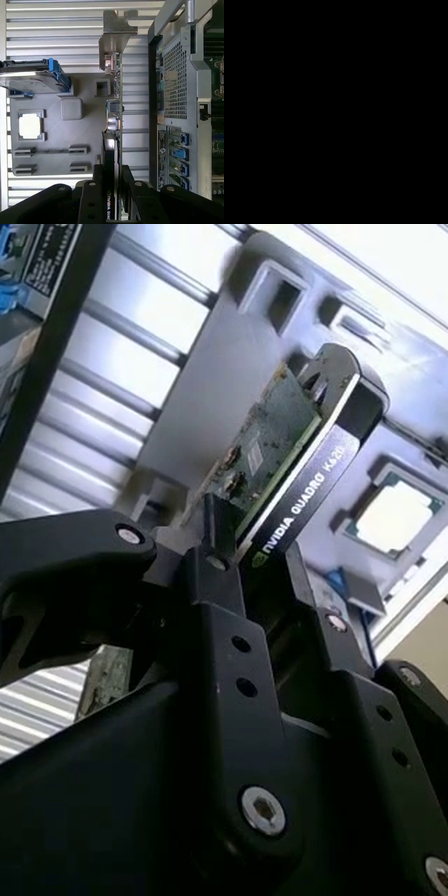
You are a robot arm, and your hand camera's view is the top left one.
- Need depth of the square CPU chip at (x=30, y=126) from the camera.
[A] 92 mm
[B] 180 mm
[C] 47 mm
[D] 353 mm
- D
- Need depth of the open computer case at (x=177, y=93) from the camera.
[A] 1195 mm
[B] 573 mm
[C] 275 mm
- C
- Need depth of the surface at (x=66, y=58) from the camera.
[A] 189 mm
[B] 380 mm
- B
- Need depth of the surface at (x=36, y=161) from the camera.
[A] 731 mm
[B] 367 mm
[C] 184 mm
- B
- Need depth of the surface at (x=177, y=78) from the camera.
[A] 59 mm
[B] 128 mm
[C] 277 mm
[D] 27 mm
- C
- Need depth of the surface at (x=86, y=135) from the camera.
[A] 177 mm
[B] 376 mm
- B
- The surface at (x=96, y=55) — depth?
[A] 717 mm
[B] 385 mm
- B
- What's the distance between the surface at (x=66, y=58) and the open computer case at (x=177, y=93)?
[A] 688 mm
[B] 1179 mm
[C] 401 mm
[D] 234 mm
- D
